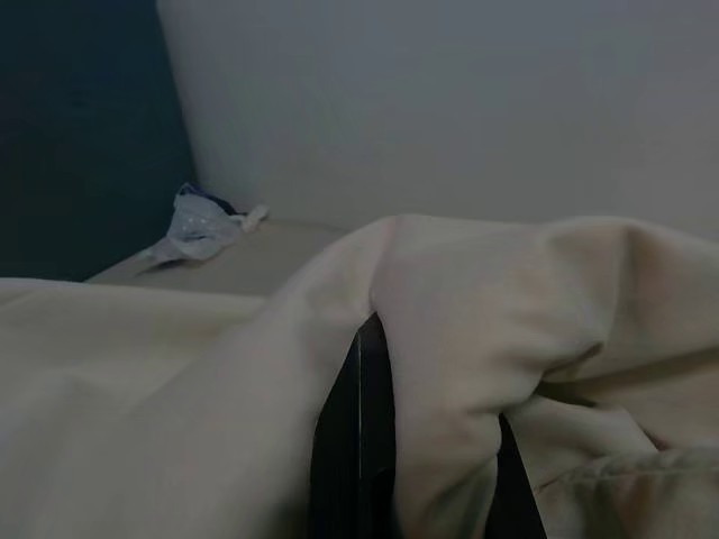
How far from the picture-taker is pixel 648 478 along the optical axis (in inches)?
3.24

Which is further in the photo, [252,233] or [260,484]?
[252,233]

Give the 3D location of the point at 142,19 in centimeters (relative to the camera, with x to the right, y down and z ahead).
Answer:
(-43.1, -48.3, 89.2)

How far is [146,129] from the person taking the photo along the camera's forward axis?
948 millimetres

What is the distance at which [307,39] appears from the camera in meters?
0.821

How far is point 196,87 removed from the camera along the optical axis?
976 millimetres

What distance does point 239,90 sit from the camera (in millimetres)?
926

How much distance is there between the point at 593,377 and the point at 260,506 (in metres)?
0.067

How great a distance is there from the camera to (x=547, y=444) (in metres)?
0.090

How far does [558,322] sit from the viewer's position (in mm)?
73

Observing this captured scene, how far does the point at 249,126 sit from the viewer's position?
0.963 metres

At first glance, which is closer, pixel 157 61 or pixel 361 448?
pixel 361 448

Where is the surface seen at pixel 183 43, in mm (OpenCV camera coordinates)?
(-364, -456, 931)

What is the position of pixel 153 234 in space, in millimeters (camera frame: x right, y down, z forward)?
(-465, -70, 1019)

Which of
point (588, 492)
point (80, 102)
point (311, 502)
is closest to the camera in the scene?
point (311, 502)

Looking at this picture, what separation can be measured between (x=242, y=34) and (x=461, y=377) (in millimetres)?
949

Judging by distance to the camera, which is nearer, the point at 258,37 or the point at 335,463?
the point at 335,463

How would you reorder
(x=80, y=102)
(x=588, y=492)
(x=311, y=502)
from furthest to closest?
(x=80, y=102), (x=588, y=492), (x=311, y=502)

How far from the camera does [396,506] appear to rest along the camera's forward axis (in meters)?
0.062

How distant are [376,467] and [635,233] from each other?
0.059m

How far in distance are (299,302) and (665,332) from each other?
0.077m

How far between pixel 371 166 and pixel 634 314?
824mm

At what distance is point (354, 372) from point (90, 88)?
983 millimetres
